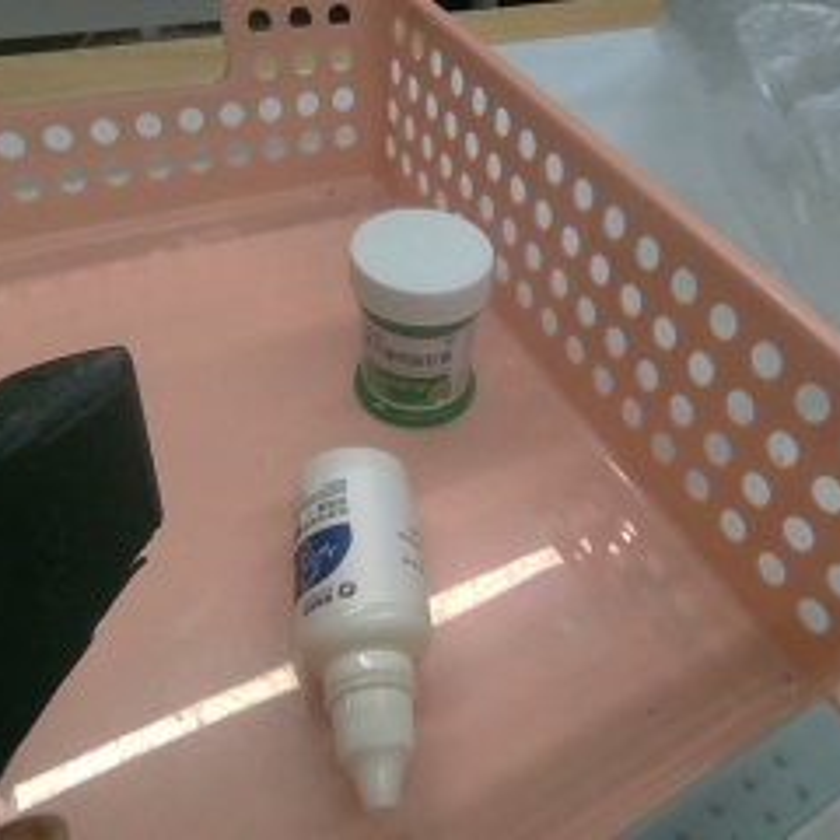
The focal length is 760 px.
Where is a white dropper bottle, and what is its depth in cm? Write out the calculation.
Pixel: (362, 586)
Opposite edges: (298, 634), (427, 625)
Size in pixels = √((427 - 298)² + (634 - 625)²) = 129 px
True size ≈ 2.8 cm
Depth = focal length · true size / size in pixels = 760 · 2.8 / 129 = 16.5 cm
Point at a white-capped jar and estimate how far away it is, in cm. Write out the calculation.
Pixel: (418, 250)
Opposite edges: (421, 211), (421, 425)
Size in pixels = 425 - 211 = 214 px
True size ≈ 6.4 cm
Depth = focal length · true size / size in pixels = 760 · 6.4 / 214 = 22.7 cm
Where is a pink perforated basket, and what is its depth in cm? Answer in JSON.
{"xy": [691, 582], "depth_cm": 21.3}
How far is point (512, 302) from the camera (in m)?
0.264
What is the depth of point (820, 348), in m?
0.164
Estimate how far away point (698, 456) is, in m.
0.206
